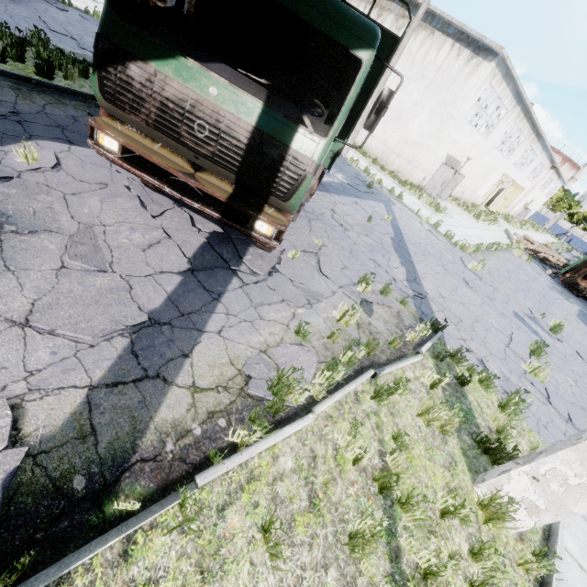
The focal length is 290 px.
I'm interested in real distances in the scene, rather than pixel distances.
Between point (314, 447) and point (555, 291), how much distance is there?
21.1m

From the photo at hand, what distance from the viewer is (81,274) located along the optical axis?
362cm

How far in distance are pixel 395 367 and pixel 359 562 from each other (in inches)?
109

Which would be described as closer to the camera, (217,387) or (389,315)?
(217,387)

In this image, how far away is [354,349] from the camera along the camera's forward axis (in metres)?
4.98

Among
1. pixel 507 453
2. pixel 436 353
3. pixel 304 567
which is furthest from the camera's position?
pixel 436 353

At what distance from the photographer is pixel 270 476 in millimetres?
2939

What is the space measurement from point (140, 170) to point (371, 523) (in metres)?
4.94

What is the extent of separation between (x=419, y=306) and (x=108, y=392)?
266 inches

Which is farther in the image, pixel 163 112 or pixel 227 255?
pixel 227 255

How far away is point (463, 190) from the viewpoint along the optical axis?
27.6 m

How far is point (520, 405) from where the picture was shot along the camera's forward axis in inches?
216

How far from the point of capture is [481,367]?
21.6ft

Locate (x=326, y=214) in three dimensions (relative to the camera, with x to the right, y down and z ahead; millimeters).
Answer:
(1017, -2477, 9164)

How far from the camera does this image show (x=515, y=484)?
3654 mm

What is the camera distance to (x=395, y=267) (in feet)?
27.9

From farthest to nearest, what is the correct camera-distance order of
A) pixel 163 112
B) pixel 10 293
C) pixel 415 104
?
1. pixel 415 104
2. pixel 163 112
3. pixel 10 293

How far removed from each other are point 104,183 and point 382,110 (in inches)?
184

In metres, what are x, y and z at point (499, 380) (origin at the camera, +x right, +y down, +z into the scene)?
(4.58, 1.93, 6.53)

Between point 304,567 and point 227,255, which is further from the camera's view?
point 227,255

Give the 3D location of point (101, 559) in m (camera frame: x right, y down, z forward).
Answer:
(-1.34, 1.86, 2.05)

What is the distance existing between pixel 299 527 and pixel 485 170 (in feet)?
108

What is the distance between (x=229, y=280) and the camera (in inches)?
190
